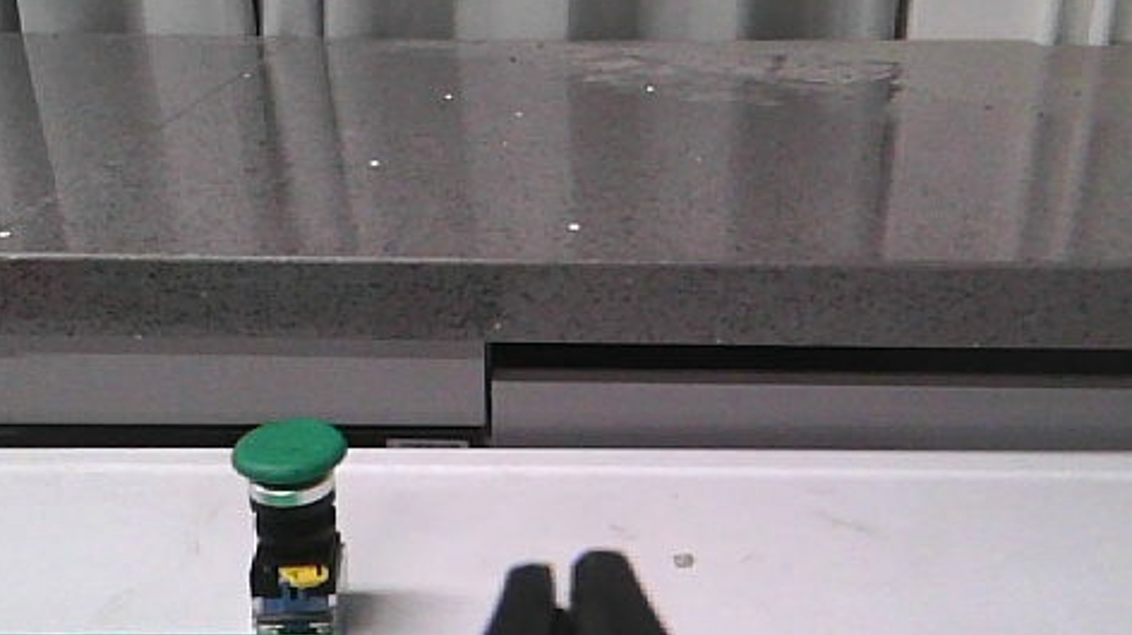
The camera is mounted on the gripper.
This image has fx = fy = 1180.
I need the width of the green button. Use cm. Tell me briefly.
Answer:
Close to 3.7 cm.
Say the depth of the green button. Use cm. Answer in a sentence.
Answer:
The depth is 39.9 cm.
